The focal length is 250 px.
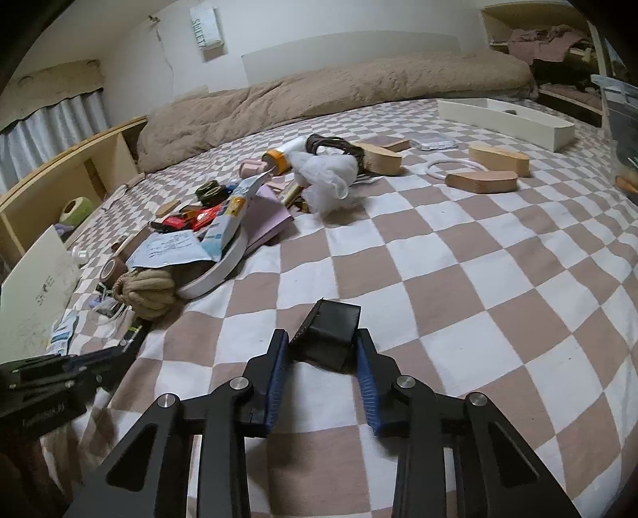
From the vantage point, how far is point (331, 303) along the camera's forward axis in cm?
12.0

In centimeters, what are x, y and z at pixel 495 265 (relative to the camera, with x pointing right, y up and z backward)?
(10.8, 0.5, -12.6)

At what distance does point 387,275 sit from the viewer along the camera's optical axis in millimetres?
145

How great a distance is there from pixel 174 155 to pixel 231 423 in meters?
1.064

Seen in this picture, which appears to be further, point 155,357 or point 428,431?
point 155,357

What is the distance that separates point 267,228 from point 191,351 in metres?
0.117

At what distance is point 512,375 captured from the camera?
77 mm

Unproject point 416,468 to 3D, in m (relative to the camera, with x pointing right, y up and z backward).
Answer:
(0.023, -0.048, -0.043)

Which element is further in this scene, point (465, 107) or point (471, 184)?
point (465, 107)

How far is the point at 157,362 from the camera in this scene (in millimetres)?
126

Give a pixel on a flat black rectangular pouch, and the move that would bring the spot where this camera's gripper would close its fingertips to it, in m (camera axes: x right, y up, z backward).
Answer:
(327, 333), offset (0.002, 0.011, 0.023)

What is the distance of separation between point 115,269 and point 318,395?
0.291 metres

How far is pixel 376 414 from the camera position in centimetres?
6.9

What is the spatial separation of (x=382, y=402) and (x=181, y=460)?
0.069 m

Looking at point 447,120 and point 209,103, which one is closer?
point 447,120

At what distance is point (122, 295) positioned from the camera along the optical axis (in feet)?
0.497

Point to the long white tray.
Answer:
[514, 116]

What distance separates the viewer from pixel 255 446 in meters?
0.085

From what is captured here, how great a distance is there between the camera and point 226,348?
132 millimetres
